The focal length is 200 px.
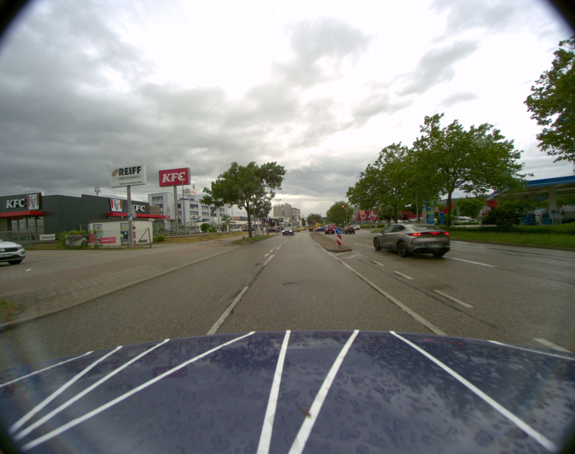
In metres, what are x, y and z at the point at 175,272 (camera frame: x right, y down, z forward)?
(-4.36, 1.67, 7.79)

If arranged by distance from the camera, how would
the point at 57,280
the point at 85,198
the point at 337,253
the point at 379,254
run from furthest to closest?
the point at 85,198, the point at 337,253, the point at 379,254, the point at 57,280

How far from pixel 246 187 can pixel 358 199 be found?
2170cm

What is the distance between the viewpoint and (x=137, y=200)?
108 feet

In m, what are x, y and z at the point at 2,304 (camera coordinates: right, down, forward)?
(-6.37, 1.67, 4.50)

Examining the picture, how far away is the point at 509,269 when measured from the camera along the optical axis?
7085 mm

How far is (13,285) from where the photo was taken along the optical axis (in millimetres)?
6101

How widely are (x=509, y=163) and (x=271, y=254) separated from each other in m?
22.7

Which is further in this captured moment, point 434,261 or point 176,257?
point 176,257

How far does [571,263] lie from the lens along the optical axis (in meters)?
7.75

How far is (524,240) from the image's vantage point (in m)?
13.5

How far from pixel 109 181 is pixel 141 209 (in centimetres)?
2109

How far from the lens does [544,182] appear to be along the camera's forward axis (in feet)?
70.0

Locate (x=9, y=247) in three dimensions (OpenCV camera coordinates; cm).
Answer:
(-1239, 82, 897)

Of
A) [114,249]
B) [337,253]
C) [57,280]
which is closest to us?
[57,280]

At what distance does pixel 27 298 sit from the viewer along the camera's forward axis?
15.8 ft

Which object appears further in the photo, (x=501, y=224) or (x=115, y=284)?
(x=501, y=224)

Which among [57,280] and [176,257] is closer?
[57,280]

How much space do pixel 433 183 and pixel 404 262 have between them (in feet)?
51.9

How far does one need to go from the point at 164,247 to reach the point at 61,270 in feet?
31.1

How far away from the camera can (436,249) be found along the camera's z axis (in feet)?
25.5

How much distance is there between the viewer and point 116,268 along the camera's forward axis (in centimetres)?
858

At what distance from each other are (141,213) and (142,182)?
23169mm
